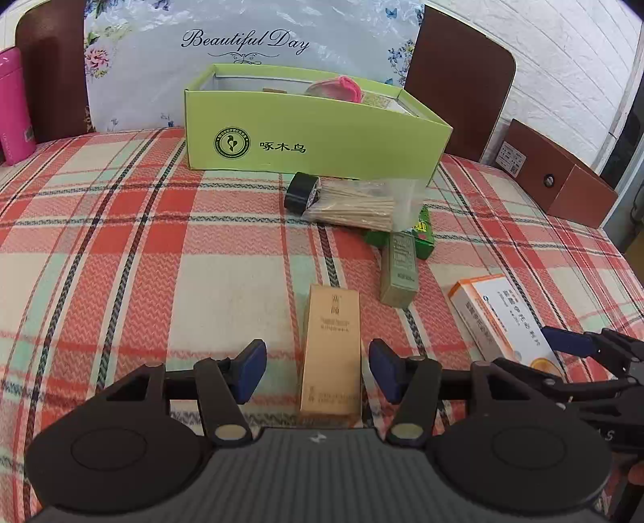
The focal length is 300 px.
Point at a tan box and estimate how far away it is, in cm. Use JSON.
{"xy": [332, 326], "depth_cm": 16.4}
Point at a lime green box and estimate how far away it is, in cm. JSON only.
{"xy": [238, 126], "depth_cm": 25.4}
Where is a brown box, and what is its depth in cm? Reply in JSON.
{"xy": [558, 180], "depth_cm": 36.9}
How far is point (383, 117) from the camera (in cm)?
26.5
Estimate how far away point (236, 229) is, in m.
0.23
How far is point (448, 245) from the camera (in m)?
0.28
